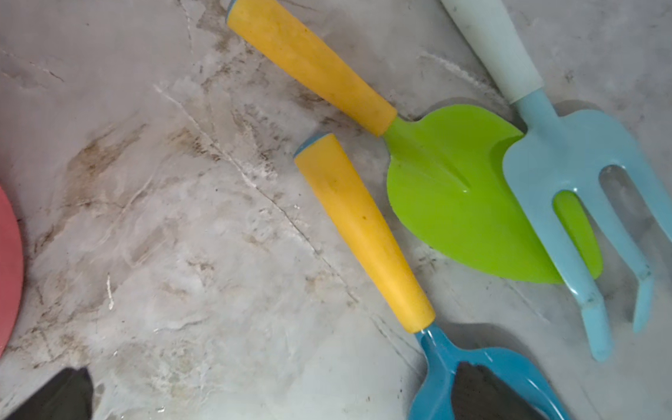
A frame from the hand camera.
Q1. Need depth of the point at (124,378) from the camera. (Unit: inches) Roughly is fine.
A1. 9 inches

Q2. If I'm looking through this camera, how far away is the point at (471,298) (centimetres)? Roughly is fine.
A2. 22 centimetres

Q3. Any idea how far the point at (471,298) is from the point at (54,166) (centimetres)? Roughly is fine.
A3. 25 centimetres

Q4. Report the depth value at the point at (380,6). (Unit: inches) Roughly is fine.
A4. 9 inches

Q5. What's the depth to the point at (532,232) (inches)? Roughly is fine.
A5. 8 inches

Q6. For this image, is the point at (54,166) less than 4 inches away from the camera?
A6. No

